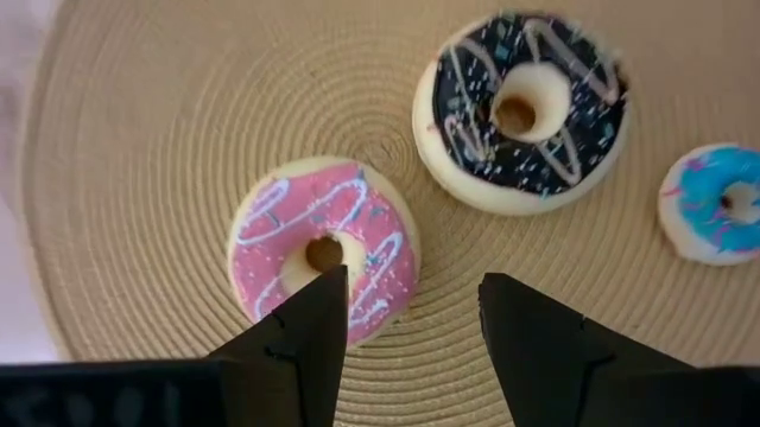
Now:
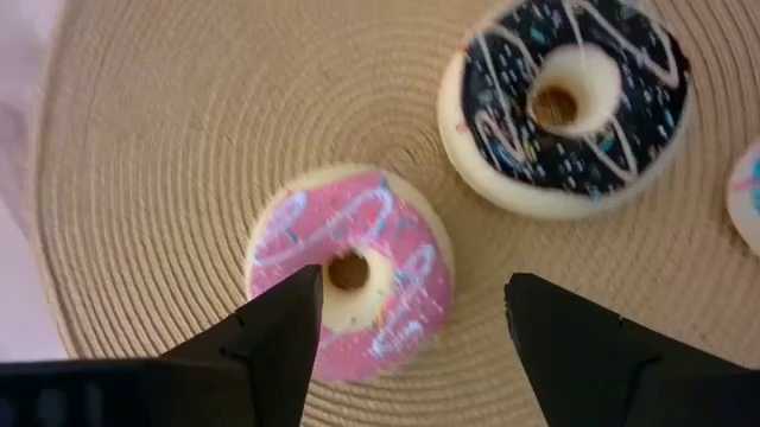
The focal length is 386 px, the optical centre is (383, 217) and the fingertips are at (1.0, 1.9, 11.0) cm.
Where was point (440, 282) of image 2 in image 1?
[406, 265]
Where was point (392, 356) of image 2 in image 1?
[359, 330]
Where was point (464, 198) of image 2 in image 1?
[433, 192]
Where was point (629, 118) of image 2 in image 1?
[576, 128]
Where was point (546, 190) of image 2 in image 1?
[504, 188]
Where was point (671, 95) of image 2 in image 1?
[610, 111]
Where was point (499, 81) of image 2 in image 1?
[466, 89]
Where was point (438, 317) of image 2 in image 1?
[403, 296]
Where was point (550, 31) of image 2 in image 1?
[512, 49]
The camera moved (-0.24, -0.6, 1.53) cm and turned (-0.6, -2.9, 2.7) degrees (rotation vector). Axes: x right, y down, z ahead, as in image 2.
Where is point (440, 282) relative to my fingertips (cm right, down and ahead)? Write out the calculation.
Match in image 1: (406, 265)
Lens distortion: small
Corrected for the turn = (406, 265) rotated by (0.6, 2.9, -2.7) degrees = (428, 260)
Disparity in y = 260 − 282 = -22 px
Pixels from centre = 260 − 217 = 43 px
Depth = (focal length × move down − pixels from centre × move ahead) / disparity = (386 × (-0.6) − 43 × 1.53) / (-22) = (-231.6 − 65.79) / (-22) = -297.39 / (-22) = 13.5 cm
Right of the camera = (x − centre x) × depth / focal length = (440 − 383) × 13.5 / 386 = 2.0 cm
Down from the camera = (y − centre y) × depth / focal length = (282 − 217) × 13.5 / 386 = 2.3 cm
Offset = (right, down, depth) − fingertips = (2.0, 2.3, 13.5) − (1.0, 1.9, 11.0) = (1.0, 0.4, 2.5) cm
Between the fingers? no
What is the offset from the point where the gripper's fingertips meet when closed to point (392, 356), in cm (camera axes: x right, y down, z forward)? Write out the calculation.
Match in image 1: (359, 330)
Lens distortion: small
Corrected for the turn = (359, 330) rotated by (0.6, 2.9, -2.7) degrees = (384, 326)
Disparity in y = 326 − 356 = -30 px
Pixels from centre = 326 − 217 = 109 px
Depth = (focal length × move down − pixels from centre × move ahead) / disparity = (386 × (-0.6) − 109 × 1.53) / (-30) = (-231.6 − 166.77) / (-30) = -398.37 / (-30) = 13.3 cm
Right of the camera = (x − centre x) × depth / focal length = (392 − 383) × 13.3 / 386 = 0.3 cm
Down from the camera = (y − centre y) × depth / focal length = (356 − 217) × 13.3 / 386 = 4.8 cm
Offset = (right, down, depth) − fingertips = (0.3, 4.8, 13.3) − (1.0, 1.9, 11.0) = (-0.7, 2.9, 2.3) cm
Between the fingers? no
